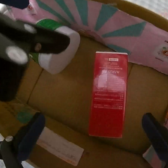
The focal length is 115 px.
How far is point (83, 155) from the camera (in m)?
0.111
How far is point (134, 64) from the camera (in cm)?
17.6
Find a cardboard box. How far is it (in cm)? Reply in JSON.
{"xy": [127, 7], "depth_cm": 9.2}
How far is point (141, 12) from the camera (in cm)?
8.9
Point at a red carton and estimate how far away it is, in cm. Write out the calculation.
Pixel: (108, 94)
Opposite edges: (92, 93), (126, 96)
Span in the image = √((126 − 92)² + (96 − 93)²) = 34 px
Real span ≈ 4.1 cm
Depth = focal length × real span / span in the image = 115 × 4.1 / 34 = 13.9 cm
